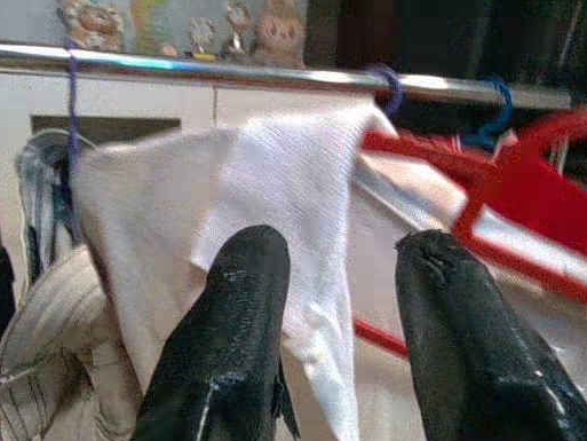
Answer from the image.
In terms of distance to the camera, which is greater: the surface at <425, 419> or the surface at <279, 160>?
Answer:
The surface at <279, 160>
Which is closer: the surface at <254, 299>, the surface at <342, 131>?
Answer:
The surface at <254, 299>
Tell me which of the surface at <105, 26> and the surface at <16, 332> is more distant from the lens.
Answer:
The surface at <105, 26>
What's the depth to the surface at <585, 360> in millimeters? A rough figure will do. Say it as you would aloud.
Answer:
One hundred seventy-three millimetres
